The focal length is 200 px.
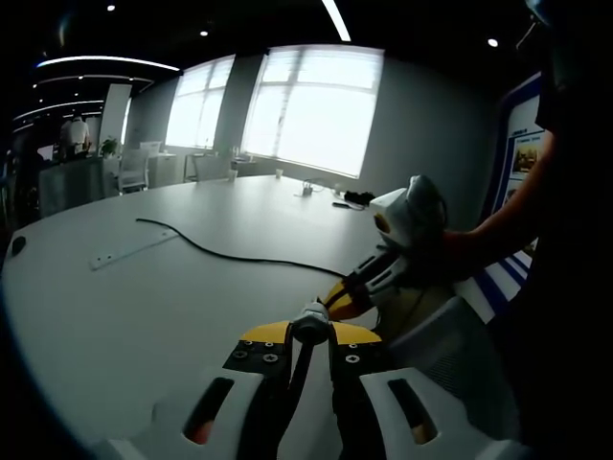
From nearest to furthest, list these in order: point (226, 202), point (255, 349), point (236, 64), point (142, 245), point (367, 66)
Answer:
1. point (255, 349)
2. point (142, 245)
3. point (226, 202)
4. point (367, 66)
5. point (236, 64)

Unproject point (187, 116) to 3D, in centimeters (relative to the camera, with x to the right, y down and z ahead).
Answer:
(-273.7, -258.8, 337.9)

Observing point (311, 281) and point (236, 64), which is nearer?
point (311, 281)

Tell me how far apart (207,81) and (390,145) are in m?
3.880

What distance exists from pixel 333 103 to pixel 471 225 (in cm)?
233.5

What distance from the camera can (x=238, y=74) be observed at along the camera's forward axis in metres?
2.685

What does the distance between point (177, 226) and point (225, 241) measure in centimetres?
18.9

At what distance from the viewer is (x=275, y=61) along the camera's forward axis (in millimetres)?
2434

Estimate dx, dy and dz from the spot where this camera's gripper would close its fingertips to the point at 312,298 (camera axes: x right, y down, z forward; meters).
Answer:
(0.003, 0.082, 0.297)

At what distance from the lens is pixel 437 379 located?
6.83 inches

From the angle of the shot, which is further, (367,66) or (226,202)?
(367,66)

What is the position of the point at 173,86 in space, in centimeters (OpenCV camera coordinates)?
(-351.3, -376.2, 331.3)

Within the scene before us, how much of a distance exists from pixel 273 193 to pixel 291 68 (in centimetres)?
252.3

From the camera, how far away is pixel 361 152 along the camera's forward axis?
2346 millimetres

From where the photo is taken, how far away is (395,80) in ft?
5.964

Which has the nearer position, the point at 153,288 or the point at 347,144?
the point at 153,288

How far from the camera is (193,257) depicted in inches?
17.34

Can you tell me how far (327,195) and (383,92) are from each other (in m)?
1.663

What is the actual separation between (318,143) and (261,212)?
80.19 inches

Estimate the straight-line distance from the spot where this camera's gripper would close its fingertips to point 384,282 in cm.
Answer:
12.8

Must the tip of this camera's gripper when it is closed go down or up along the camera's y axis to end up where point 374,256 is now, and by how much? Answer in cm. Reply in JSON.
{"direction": "up", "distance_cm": 2.7}

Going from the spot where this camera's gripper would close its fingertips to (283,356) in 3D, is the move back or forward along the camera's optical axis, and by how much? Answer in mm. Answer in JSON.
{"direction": "back", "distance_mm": 41}

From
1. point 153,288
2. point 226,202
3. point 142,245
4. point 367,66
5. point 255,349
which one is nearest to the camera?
point 255,349

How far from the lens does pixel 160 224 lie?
1.769ft

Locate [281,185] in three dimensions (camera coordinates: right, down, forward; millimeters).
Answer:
(-230, -376, 1592)

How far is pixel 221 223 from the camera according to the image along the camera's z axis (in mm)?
664

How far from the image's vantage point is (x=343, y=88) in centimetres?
218.9
